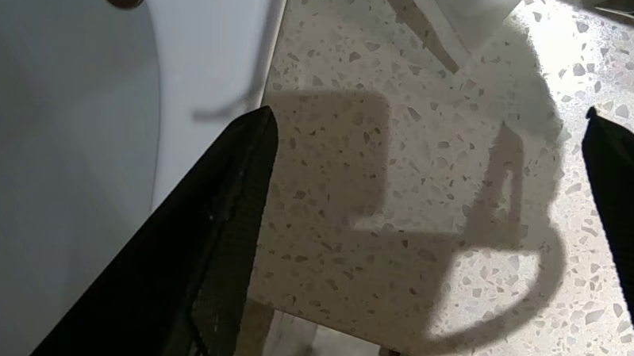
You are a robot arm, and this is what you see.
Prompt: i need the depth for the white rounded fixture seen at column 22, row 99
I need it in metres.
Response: ~1.014 m.

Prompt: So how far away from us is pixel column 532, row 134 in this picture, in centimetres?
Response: ~17.0 cm.

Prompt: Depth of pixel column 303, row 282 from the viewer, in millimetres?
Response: ~210 mm.

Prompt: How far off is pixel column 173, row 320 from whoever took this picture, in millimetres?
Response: ~71 mm.

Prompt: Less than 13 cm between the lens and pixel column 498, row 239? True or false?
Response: False.

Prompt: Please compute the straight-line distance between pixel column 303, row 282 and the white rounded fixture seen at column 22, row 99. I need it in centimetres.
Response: ~98.1 cm.

